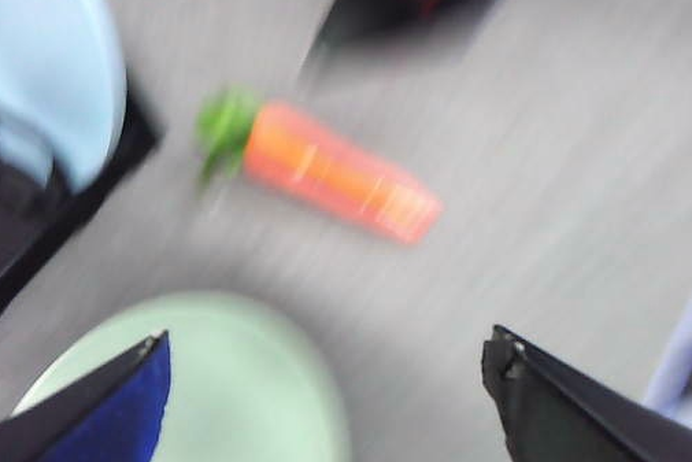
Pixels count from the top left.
Tell me whether the jaws would still fall short of the plate at column 225, row 429 once pushed 16 in along their axis. Write 1 for yes and 0 for no.
0
Tell me whether the jaws would still fall short of the carrot at column 333, row 174 once pushed 30 in along their axis. Write 1 for yes and 0 for no.
0
Vertically, in the gripper's view, how far is the plate at column 225, row 429 from the jaws' center line? Reply in plain English.
Looks like 6.5 in down.
In this wrist-cam shot, is the plate at column 225, row 429 on the left or the right side of the fingers? Reply in plain English.
My answer: left.
